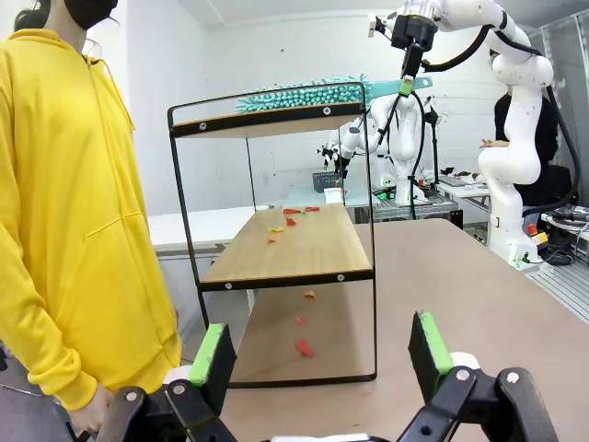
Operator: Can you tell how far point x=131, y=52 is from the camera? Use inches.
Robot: 68.1 inches
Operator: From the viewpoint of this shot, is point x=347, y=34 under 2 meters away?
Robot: No
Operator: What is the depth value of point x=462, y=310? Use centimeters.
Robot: 53.3 centimeters
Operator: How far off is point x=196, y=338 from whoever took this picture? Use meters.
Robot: 2.123 meters
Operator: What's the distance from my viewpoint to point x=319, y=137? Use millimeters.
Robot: 3609 millimeters
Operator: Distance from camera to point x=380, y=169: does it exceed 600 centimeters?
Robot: No
